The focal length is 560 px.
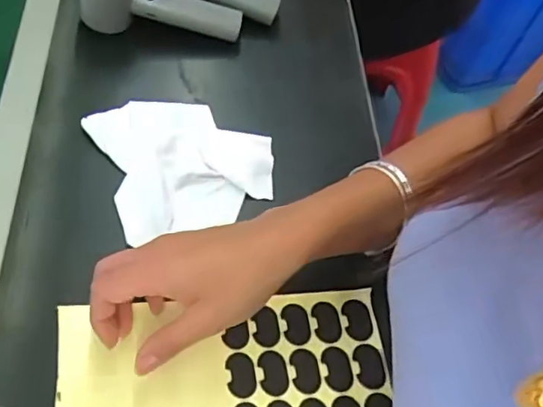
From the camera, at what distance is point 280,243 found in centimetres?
33.7

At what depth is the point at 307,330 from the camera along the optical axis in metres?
0.409

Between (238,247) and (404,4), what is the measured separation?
709 millimetres

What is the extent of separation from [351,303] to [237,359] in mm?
94

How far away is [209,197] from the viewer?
1.506 ft

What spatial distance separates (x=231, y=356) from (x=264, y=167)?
0.163 metres

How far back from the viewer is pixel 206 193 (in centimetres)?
45.9

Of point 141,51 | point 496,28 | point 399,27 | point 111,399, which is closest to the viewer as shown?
point 111,399

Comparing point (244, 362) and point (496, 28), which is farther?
point (496, 28)

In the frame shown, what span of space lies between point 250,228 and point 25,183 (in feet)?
0.700

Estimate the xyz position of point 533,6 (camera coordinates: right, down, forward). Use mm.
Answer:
(615, -475, 1439)

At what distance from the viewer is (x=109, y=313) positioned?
34.2 cm

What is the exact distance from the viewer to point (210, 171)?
1.517 ft

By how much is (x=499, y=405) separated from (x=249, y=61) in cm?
40.7

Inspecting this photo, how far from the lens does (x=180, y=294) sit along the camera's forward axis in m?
0.331

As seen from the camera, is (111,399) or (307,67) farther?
(307,67)

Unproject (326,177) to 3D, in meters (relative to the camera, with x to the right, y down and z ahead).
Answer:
(0.055, -0.028, 0.607)

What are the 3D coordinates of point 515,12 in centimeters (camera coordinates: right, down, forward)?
(57.2, -46.0, 143.2)

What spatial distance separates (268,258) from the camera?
0.334 metres

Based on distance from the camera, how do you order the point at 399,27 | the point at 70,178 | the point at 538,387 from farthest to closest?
the point at 399,27, the point at 70,178, the point at 538,387

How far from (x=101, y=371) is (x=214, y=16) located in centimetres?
34.9

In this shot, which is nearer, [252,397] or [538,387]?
[538,387]

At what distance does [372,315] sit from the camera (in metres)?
0.421
